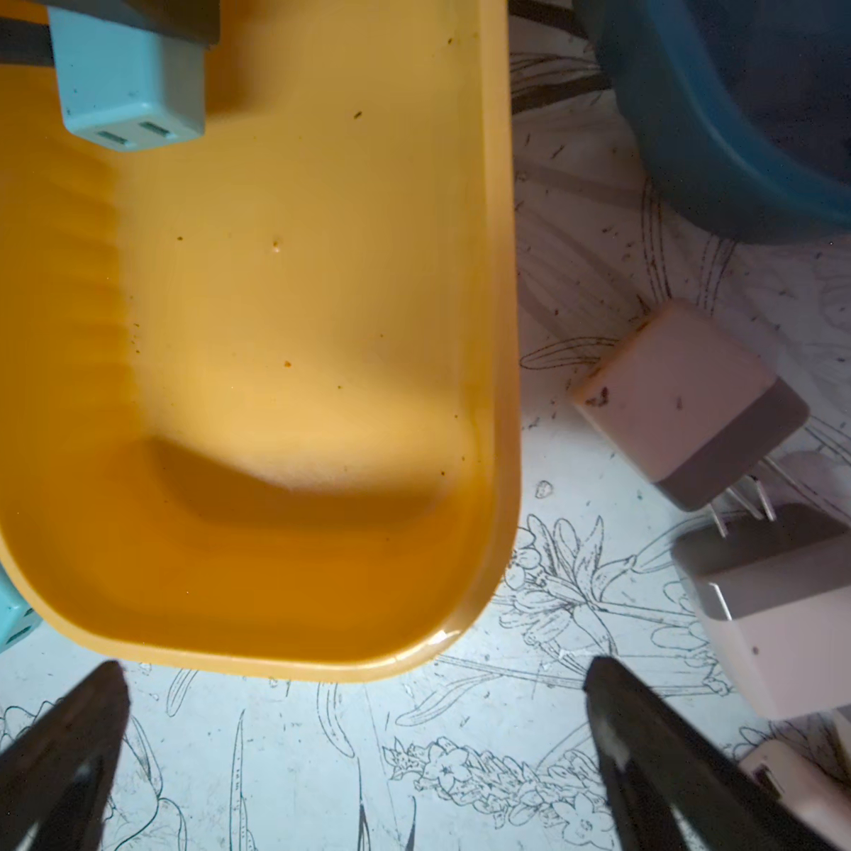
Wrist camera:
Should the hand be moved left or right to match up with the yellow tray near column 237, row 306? Left.
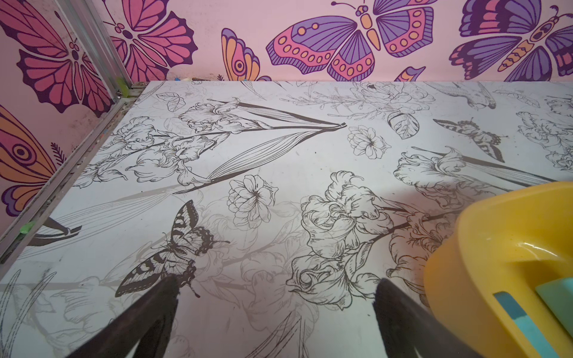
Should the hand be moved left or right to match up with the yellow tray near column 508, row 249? Right.
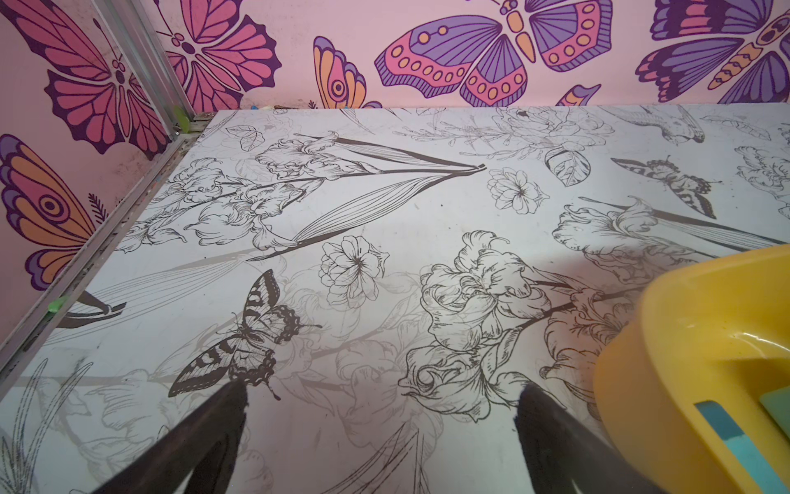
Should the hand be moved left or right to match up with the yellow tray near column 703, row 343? Right.
